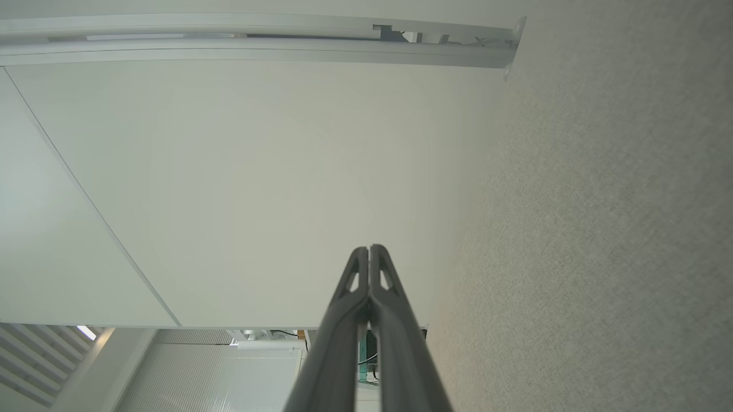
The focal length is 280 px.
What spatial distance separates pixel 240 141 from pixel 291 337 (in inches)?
45.92

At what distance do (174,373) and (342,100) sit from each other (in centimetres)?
309.2

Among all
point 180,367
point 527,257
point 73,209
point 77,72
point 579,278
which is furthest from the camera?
point 180,367

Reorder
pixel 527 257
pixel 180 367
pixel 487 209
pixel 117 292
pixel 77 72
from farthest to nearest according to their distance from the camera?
pixel 180 367
pixel 117 292
pixel 77 72
pixel 487 209
pixel 527 257

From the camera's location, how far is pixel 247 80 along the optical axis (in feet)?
1.823

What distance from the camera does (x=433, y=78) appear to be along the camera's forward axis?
21.79 inches

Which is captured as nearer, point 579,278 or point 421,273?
point 579,278

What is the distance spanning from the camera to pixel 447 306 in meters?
0.475

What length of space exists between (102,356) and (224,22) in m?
3.061

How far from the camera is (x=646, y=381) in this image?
0.133 m

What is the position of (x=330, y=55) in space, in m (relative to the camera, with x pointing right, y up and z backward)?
(-0.068, 0.331, -0.532)

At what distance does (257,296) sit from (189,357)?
235.4 cm

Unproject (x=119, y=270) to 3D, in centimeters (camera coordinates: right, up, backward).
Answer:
(-80.0, -13.5, -89.2)

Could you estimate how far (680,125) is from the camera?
12.0 cm

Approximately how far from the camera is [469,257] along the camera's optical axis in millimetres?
375

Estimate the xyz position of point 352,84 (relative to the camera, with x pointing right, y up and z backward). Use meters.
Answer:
(-0.028, 0.291, -0.563)

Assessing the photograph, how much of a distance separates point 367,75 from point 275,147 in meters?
0.259

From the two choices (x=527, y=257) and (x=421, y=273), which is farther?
(x=421, y=273)

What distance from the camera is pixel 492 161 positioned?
330mm

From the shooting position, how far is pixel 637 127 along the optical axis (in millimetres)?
142

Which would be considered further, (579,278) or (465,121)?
(465,121)

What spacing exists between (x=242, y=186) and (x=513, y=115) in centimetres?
62.9

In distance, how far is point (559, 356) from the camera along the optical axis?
0.195 meters
